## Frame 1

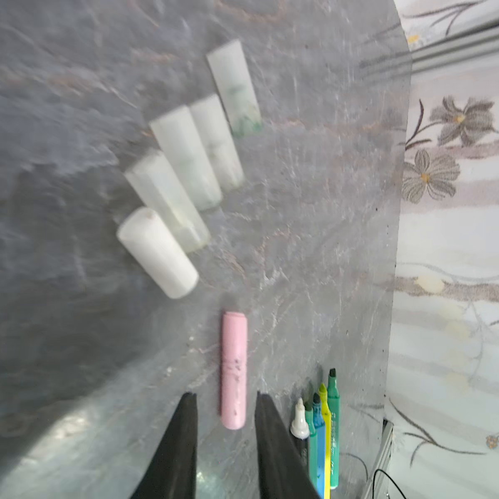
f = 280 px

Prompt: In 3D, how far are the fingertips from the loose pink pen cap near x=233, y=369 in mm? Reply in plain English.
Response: That's about 54 mm.

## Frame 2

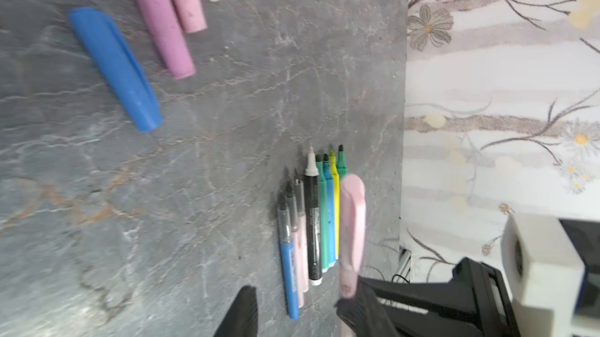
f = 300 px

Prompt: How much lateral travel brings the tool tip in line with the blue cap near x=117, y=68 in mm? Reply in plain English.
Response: 87 mm left or so.

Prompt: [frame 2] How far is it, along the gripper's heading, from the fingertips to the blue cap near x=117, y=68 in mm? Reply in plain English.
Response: It's 76 mm.

